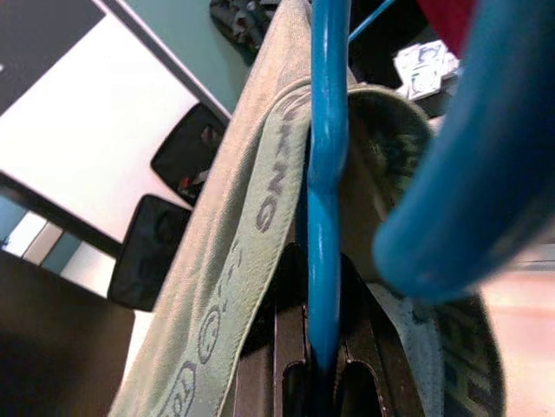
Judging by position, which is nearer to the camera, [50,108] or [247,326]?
[247,326]

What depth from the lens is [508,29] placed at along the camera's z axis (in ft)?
0.226

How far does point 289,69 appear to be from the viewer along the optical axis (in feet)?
0.445

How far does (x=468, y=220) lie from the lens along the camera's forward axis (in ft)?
0.258

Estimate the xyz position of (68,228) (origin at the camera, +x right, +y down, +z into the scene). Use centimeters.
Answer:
(-64.1, 7.3, 108.1)

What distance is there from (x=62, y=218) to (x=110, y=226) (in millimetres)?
142

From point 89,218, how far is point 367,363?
122.5 centimetres

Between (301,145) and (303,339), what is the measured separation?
0.142 feet

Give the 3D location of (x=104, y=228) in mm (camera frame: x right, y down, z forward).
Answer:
(-563, 74, 1149)

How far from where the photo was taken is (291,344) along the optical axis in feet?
0.220

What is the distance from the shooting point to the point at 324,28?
0.071 metres

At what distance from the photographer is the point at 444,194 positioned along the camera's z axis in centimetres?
8.1

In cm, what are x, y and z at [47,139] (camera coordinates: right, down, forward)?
(-69.5, -19.9, 106.4)

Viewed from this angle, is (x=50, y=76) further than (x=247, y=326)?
Yes

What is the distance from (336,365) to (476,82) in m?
0.066

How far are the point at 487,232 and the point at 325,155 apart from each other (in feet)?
0.135

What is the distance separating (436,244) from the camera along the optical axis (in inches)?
3.28

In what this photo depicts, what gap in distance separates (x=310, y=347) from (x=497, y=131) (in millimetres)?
58

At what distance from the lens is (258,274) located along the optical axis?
83mm

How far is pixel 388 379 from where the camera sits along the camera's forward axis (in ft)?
0.205

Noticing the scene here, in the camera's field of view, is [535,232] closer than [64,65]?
Yes
